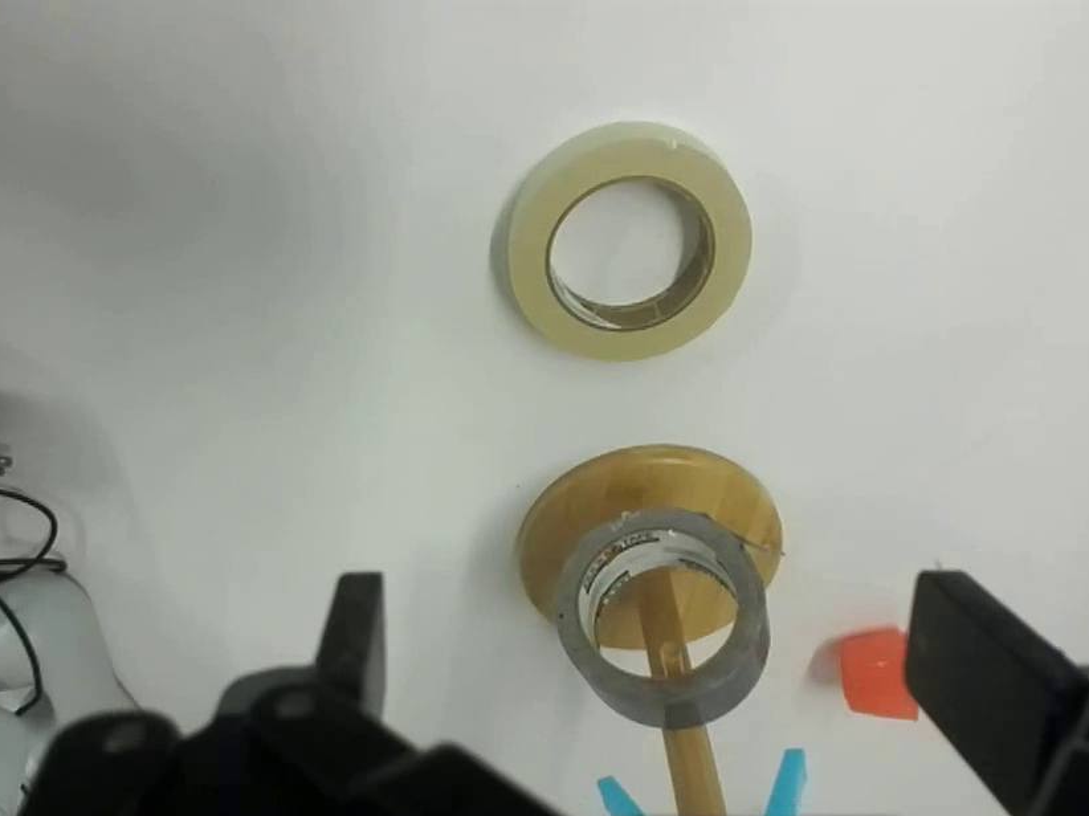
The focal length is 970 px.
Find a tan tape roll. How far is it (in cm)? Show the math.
Pixel: (625, 150)
Opposite edges: (508, 241), (750, 241)
Size in the image = 750 − 508 = 242 px
Actual size ≈ 11.7 cm
Depth = focal length × actual size / size in the image = 970 × 11.7 / 242 = 46.9 cm
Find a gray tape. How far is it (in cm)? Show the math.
Pixel: (660, 538)
Opposite edges: (616, 520), (714, 717)
Size in the image = √((714 − 616)² + (717 − 520)²) = 220 px
Actual size ≈ 10.9 cm
Depth = focal length × actual size / size in the image = 970 × 10.9 / 220 = 48.1 cm
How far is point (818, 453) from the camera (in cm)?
57.5
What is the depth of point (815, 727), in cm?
72.8
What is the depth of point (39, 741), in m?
0.64
